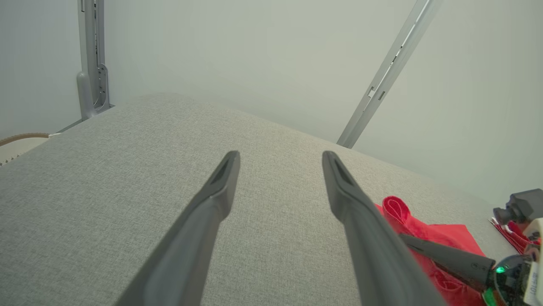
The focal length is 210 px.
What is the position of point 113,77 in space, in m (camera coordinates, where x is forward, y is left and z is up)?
(0.806, 0.636, 0.274)

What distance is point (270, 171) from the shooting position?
34.1 centimetres

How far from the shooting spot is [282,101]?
0.797 meters

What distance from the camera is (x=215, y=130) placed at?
15.62 inches

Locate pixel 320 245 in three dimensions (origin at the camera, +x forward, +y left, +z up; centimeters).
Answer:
(25.8, -6.1, -12.6)

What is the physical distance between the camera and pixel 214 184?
0.274 feet

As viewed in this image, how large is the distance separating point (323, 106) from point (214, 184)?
76.2cm

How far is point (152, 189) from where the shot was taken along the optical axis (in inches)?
9.82

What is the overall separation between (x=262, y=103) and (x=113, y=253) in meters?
0.687

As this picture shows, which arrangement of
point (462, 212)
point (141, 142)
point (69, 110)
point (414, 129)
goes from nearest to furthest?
point (141, 142)
point (462, 212)
point (69, 110)
point (414, 129)

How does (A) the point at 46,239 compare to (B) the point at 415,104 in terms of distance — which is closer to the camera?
(A) the point at 46,239

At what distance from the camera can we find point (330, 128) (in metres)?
0.835

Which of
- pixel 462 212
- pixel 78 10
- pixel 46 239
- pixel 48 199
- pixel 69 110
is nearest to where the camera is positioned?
pixel 46 239

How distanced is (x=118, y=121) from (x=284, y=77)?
551mm

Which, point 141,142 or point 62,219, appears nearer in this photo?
point 62,219

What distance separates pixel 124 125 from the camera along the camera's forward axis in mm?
340

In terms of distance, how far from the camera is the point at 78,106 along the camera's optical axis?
0.696 metres

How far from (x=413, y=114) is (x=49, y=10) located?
1.177m

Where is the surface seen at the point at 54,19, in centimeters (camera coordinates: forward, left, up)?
(50.7, 58.1, 33.5)

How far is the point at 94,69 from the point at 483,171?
1646 mm

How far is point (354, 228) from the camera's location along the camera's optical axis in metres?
0.070

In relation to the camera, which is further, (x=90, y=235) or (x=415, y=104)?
(x=415, y=104)

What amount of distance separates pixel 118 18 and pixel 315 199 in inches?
35.06
